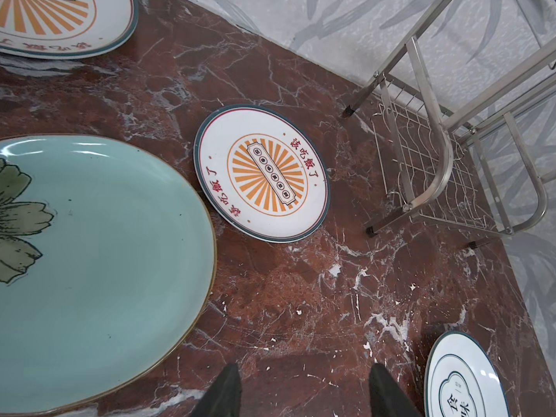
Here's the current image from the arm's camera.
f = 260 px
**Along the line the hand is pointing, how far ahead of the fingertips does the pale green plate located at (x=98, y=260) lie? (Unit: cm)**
Something like 12.0 cm.

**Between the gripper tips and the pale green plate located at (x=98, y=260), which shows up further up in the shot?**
In the shot, the pale green plate located at (x=98, y=260) appears further up.

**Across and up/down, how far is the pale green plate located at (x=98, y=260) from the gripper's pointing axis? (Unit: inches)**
You'd move 6.8 in left and 1.2 in down.

